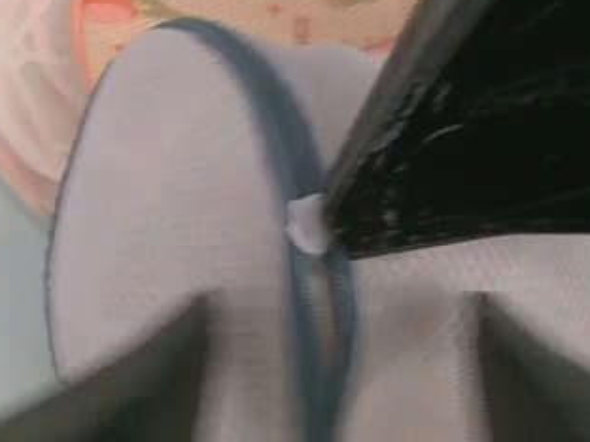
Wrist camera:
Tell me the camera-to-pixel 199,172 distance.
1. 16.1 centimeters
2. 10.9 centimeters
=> 1
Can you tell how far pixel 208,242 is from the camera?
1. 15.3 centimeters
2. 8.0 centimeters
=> 1
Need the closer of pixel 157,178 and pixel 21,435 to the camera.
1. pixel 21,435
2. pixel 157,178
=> 1
